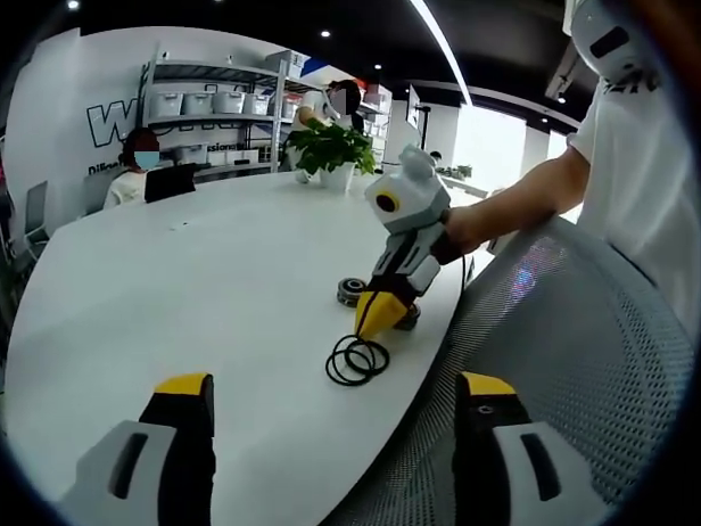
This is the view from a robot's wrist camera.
The depth of the spot at pixel (229, 377) is 18.0 centimetres.
The depth of the spot at pixel (390, 460) is 13.8 centimetres.
The depth of the spot at pixel (278, 175) is 125.5 centimetres.
The depth of the spot at pixel (518, 157) is 410.2 centimetres.
The depth of the spot at pixel (359, 137) is 89.8 centimetres.
The depth of the spot at pixel (539, 322) is 17.7 centimetres.
Along the camera's viewing axis, the spot at pixel (255, 139) is 264.6 centimetres out.
